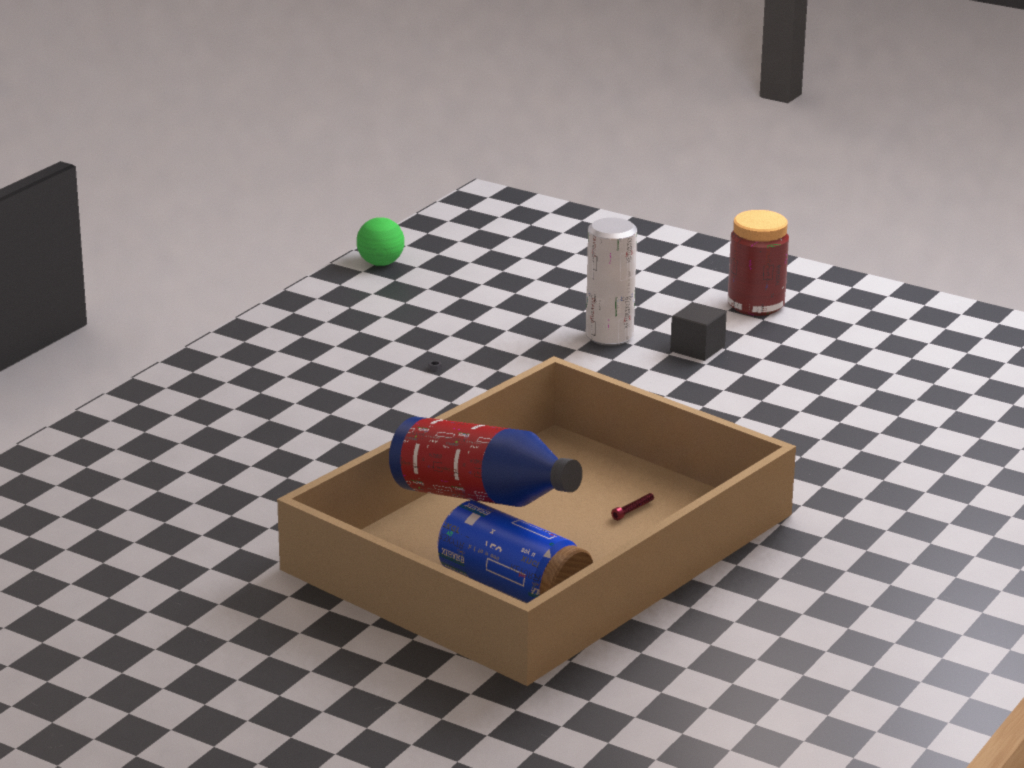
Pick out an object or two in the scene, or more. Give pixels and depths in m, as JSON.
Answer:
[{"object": "bottle", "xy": [478, 462], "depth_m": 2.324}]

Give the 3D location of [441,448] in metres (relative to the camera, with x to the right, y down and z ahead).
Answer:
(-0.065, 0.059, 2.355)

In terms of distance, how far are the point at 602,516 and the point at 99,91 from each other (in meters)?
3.10

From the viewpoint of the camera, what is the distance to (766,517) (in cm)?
245.5

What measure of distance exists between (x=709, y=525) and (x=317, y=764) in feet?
1.54

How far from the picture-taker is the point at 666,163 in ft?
16.41

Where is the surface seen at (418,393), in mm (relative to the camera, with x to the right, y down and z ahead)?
(-99, 10, 2719)

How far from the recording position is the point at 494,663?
2.23 meters

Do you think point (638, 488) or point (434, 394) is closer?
point (638, 488)

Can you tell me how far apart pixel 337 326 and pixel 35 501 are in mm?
487

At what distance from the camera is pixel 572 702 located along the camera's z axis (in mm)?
2195

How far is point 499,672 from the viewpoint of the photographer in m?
2.23

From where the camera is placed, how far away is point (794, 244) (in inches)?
183.05

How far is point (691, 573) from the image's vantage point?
7.797 ft

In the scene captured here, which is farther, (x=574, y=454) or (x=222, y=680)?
(x=574, y=454)

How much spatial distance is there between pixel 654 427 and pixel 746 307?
0.38 meters

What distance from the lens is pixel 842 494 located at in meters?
2.53

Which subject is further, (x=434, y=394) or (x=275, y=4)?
(x=275, y=4)
